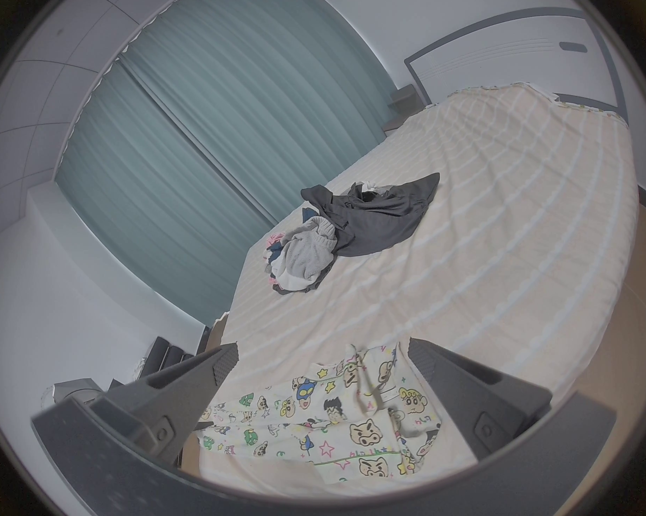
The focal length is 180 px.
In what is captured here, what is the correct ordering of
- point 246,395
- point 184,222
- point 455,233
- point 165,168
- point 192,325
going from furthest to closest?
point 192,325 > point 184,222 > point 165,168 > point 246,395 > point 455,233

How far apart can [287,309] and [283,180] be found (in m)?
1.26

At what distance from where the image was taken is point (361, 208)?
52.3 cm

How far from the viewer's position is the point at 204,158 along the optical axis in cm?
122.7

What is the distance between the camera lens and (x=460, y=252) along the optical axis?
0.32 metres

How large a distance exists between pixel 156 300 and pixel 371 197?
7.880ft

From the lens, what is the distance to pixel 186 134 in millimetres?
1080

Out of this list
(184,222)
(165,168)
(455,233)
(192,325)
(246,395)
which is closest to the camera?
(455,233)

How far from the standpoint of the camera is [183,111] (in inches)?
38.37

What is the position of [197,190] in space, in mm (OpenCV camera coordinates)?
(-1112, -591, 1347)

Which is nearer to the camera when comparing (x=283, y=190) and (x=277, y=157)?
(x=277, y=157)

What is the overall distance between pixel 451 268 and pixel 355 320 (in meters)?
0.22

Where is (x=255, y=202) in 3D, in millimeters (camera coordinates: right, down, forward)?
(-593, -486, 1495)

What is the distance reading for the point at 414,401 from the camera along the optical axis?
0.682 feet

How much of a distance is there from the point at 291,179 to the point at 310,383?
4.972 ft

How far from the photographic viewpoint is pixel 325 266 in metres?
0.55

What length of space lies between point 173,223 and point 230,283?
0.87 m

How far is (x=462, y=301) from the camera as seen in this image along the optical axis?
0.26 m

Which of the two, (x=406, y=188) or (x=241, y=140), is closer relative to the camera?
(x=406, y=188)

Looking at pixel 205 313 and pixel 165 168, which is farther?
pixel 205 313

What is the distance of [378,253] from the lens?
1.562ft

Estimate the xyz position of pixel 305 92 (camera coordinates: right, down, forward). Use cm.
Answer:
(-13.3, -133.7, 114.3)

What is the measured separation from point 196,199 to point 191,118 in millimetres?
710
